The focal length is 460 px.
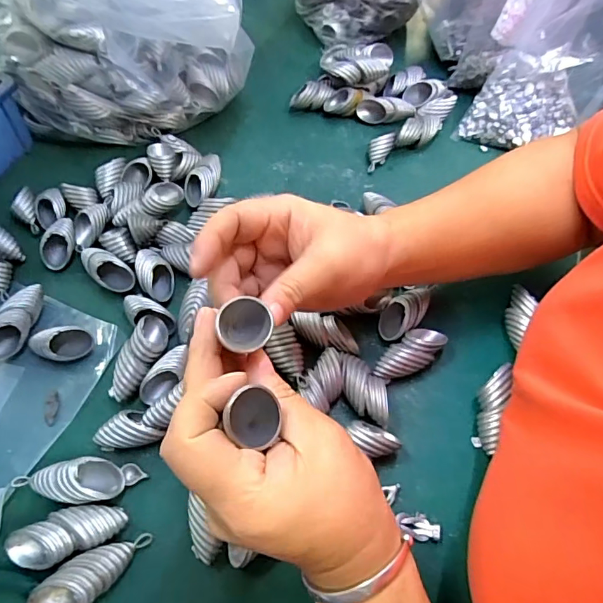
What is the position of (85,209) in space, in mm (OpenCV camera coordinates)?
(-192, -81, 402)

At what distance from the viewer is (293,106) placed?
51.2 centimetres

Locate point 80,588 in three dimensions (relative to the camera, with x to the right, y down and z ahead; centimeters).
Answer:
(-12.2, 15.8, 24.7)

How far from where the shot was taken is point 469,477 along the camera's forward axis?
314 millimetres

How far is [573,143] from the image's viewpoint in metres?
0.321

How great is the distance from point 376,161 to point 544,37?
0.201 m

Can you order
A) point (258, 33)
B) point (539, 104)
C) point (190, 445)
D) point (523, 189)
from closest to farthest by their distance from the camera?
1. point (190, 445)
2. point (523, 189)
3. point (539, 104)
4. point (258, 33)

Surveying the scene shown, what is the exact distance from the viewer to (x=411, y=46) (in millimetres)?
625

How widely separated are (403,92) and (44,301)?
0.424 meters

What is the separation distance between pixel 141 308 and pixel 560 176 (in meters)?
0.310

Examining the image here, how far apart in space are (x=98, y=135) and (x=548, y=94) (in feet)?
1.534

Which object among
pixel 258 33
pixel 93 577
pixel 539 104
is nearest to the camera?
pixel 93 577

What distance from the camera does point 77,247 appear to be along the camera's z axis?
0.394 metres

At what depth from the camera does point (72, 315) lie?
369 millimetres

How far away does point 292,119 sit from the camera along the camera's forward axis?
20.17 inches

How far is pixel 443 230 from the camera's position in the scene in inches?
11.70

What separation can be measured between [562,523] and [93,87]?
1.572ft

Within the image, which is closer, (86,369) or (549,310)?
(549,310)

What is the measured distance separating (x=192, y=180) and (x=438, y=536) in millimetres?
355

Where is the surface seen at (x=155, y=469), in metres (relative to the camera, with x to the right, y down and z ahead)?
(-0.099, 0.114, 0.307)

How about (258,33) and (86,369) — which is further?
(258,33)

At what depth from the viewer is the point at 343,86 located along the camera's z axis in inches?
19.81

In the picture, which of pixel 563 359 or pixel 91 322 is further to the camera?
pixel 91 322
